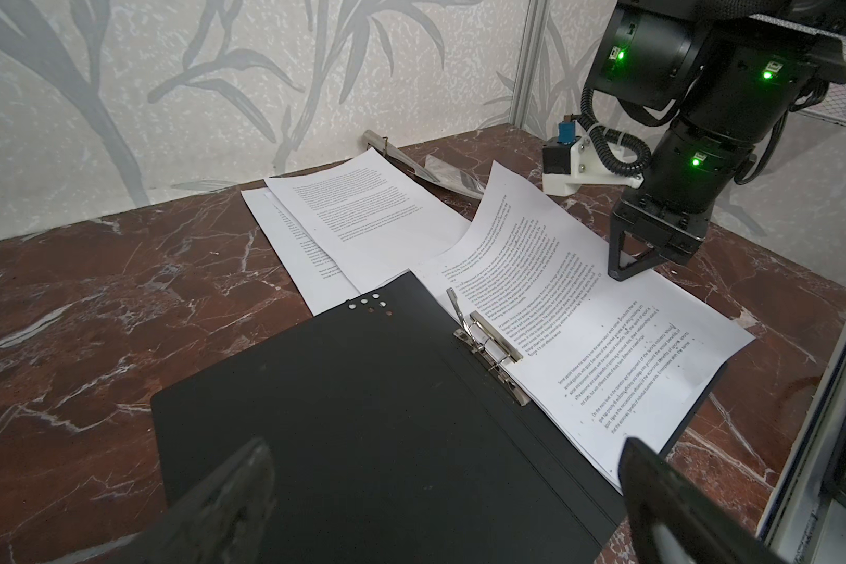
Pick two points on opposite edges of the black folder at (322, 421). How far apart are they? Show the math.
Physical size ≈ 34.0 cm
Edges: (154, 421), (553, 423)
Size in the image = √((553 − 154)² + (423 − 421)²) = 399 px
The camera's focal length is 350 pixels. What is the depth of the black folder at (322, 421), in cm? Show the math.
Distance = focal length × physical size ÷ size in the image = 350 × 34.0 ÷ 399 = 29.8 cm
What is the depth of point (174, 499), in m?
0.253
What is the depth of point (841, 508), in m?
0.286
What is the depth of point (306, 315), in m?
0.388
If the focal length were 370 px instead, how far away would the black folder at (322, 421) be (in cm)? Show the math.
Distance = focal length × physical size ÷ size in the image = 370 × 34.0 ÷ 399 = 31.5 cm
